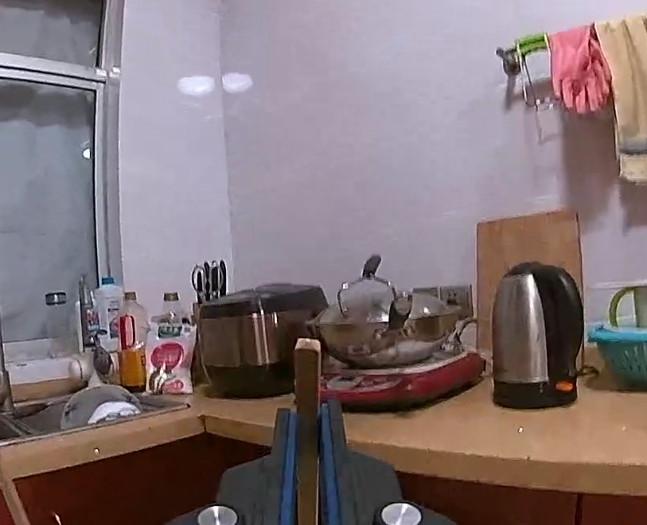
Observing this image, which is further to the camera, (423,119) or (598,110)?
(423,119)

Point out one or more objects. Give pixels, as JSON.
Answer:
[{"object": "darker chopstick", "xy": [306, 377]}]

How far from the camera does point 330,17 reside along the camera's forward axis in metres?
1.46

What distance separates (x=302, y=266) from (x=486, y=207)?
0.63 metres

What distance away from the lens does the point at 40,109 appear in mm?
1473

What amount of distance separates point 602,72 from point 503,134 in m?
0.32

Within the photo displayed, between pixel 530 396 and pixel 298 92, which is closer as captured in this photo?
pixel 530 396

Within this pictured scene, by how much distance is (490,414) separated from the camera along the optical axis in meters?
0.72

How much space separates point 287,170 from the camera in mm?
1586

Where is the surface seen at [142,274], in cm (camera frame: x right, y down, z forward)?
(-57.9, 3.1, 148.8)

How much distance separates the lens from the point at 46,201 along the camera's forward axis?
4.768 ft

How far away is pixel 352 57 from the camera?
4.606ft

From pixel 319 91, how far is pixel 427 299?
0.86 metres

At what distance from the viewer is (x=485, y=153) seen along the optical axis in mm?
1138

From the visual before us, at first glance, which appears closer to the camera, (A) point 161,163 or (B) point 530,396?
(B) point 530,396

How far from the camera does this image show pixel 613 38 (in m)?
0.82

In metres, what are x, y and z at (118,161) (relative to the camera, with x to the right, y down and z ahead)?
(-0.665, -0.341, 1.475)

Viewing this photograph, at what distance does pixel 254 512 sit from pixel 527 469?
528 mm
